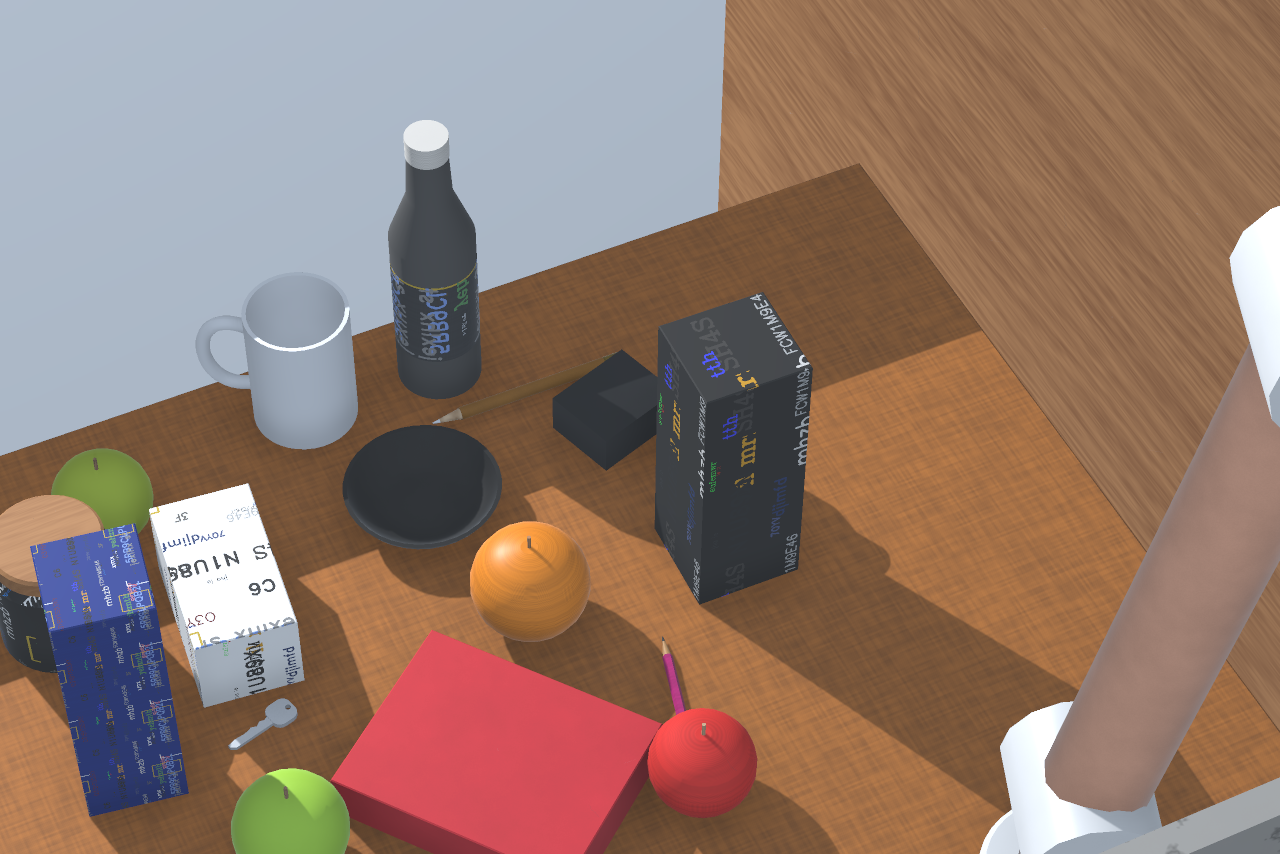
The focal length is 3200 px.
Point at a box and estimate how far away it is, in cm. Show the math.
Location: (227, 595)
Edges: (196, 497), (259, 692)
Span in pixels = sqrt((259 - 196)^2 + (692 - 497)^2) = 205 px
Real span: about 13.8 cm
Depth = focal length * real span / span in pixels = 3200 * 13.8 / 205 = 215.4 cm
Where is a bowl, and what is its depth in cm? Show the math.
Location: (422, 486)
Edges: (343, 487), (501, 487)
Span in pixels = 501 - 343 = 158 px
Real span: about 10.8 cm
Depth = focal length * real span / span in pixels = 3200 * 10.8 / 158 = 218.7 cm
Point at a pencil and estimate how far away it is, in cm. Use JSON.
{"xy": [672, 679], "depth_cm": 210.6}
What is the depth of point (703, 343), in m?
2.03
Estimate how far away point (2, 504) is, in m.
2.21
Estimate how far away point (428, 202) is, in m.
2.14
